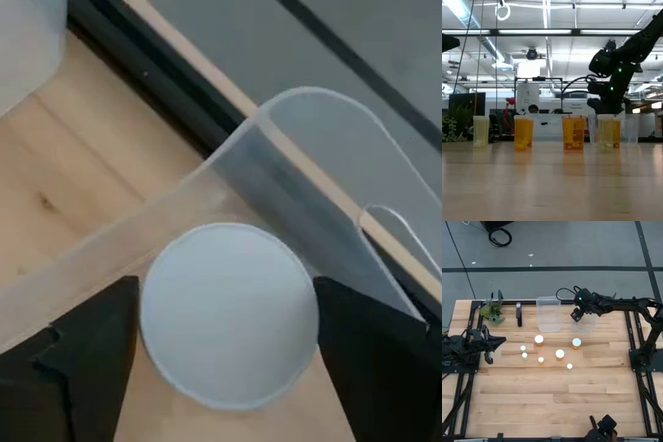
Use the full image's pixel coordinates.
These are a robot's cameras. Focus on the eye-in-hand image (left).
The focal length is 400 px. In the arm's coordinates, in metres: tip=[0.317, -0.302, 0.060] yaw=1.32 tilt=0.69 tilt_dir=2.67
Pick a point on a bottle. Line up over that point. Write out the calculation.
Bottle: pixel (227, 312)
Going straight down, the gripper lands at: (231, 291)
Error right in the picture ≈ -0.004 m
Error up in the picture ≈ -0.006 m
Picture right, in the arm's axes = (cos(yaw), sin(yaw)) = (cos(1.32), sin(1.32)) = (0.248, 0.969)
Picture up, in the arm's axes = (-sin(yaw), cos(yaw)) = (-0.969, 0.248)
Move = error right × picture right + error up × picture up = -0.004 × (0.248, 0.969) + (-0.006) × (-0.969, 0.248) = (0.005, -0.005) m
Goal = tip + move = (0.317, -0.302) + (0.005, -0.005) = (0.322, -0.307) m
Distance to move = √(0.005² + (-0.005)²) = 0.007 m
Lined up before the move (within 0.02 m)? 0.007 < 0.02, so yes
